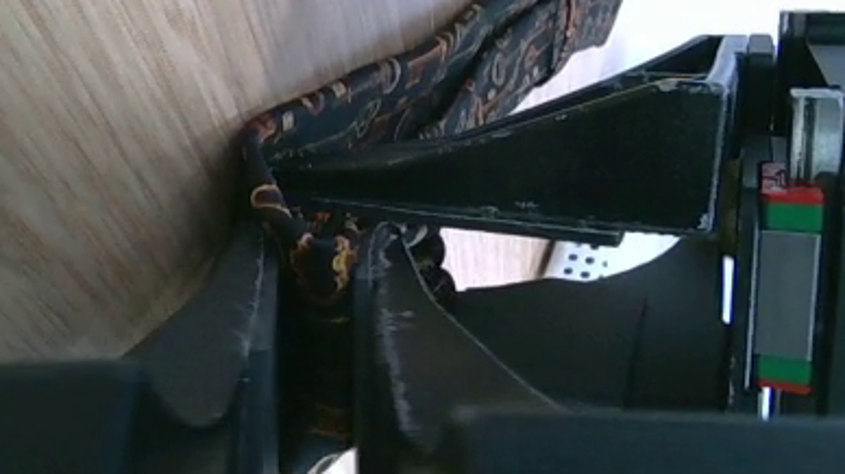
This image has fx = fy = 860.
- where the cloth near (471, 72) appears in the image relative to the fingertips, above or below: above
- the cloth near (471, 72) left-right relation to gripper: right
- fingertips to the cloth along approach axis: 0.089 metres
